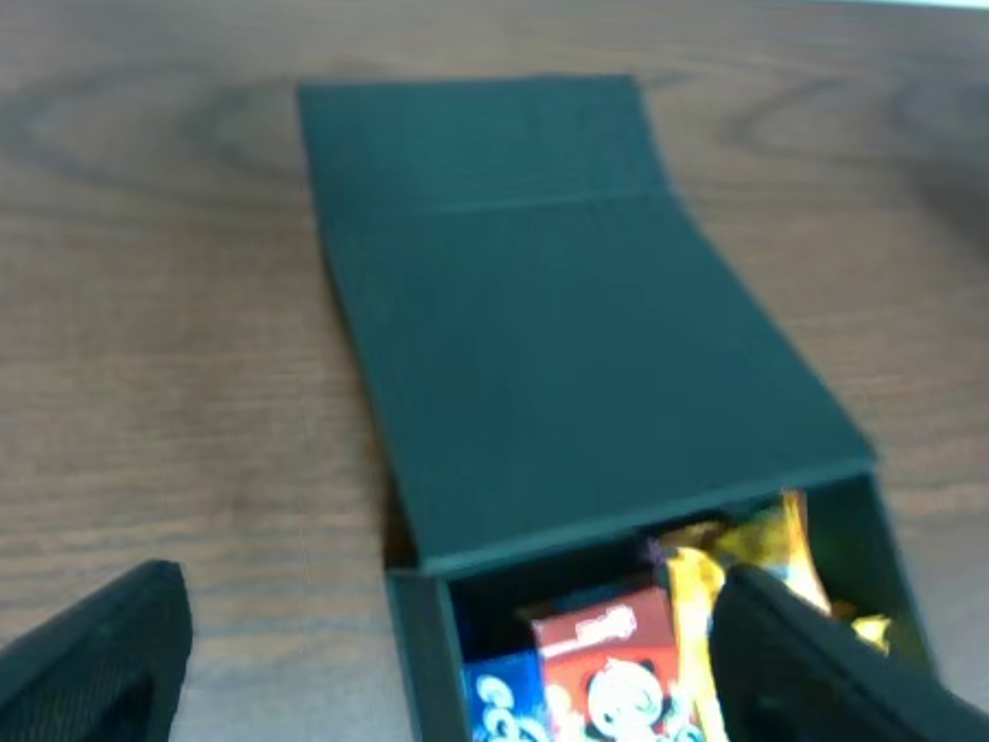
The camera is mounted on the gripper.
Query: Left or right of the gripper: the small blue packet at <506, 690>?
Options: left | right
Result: right
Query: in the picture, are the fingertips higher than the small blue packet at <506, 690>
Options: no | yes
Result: yes
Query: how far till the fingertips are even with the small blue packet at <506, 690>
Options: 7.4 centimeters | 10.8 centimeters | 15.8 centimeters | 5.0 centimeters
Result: 10.8 centimeters
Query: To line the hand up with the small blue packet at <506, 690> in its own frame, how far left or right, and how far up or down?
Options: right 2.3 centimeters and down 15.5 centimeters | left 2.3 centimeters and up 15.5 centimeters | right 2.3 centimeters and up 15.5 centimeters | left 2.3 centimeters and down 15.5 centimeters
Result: right 2.3 centimeters and down 15.5 centimeters
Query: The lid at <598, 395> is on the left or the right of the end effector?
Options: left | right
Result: right
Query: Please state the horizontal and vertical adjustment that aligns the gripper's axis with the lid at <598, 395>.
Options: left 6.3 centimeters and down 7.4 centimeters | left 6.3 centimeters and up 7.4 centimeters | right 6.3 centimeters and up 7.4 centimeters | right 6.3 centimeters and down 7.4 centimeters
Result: right 6.3 centimeters and down 7.4 centimeters
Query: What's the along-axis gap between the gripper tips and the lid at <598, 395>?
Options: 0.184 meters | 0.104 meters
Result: 0.184 meters
